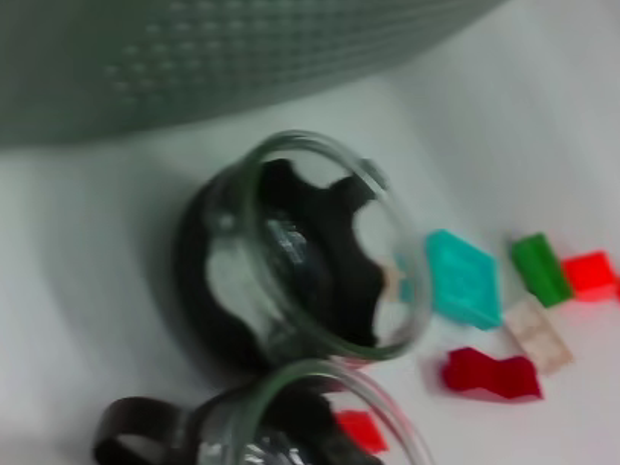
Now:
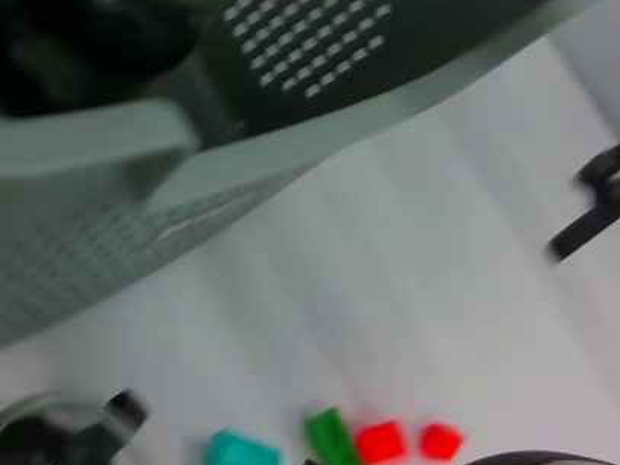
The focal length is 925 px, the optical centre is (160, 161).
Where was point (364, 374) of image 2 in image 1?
[565, 213]
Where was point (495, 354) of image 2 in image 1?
out of view
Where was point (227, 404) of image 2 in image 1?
[438, 213]
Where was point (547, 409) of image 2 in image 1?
out of view
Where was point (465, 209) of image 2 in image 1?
out of view
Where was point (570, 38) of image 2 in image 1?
out of view
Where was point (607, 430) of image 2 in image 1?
out of view
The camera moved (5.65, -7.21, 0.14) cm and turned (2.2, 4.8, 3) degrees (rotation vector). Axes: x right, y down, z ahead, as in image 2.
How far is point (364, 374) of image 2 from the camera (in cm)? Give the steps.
Match in image 1: (565, 213)
Lens distortion: small
Without the rotation = (565, 213) rotated by (-2.2, -4.8, -3) degrees = (480, 228)
Shift in y = 228 - 374 = -146 px
Pixels from centre = 228 - 161 = 67 px
Depth = (focal length * move down - pixels from centre * move ahead) / shift = (925 * (-7.21) - 67 * 0.14) / (-146) = (-6669.25 - 9.38) / (-146) = -6678.63 / (-146) = 45.7 cm
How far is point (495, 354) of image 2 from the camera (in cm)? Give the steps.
Match in image 1: out of view, so can't triangulate
Depth: about 54.2 cm
